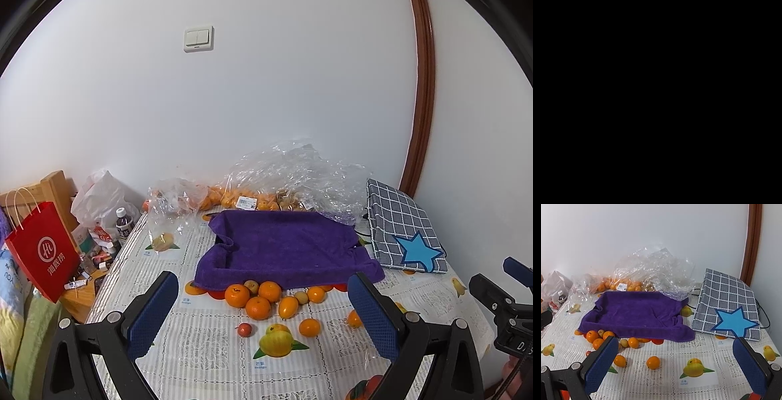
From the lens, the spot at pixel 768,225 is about 39.8 cm away.
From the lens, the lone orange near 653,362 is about 31.2 cm away.
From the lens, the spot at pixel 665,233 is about 59.6 cm away.
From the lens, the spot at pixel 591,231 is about 59.0 cm away.
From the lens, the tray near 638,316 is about 49.0 cm away.
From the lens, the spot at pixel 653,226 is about 57.8 cm away.
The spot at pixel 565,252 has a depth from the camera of 65.5 cm.
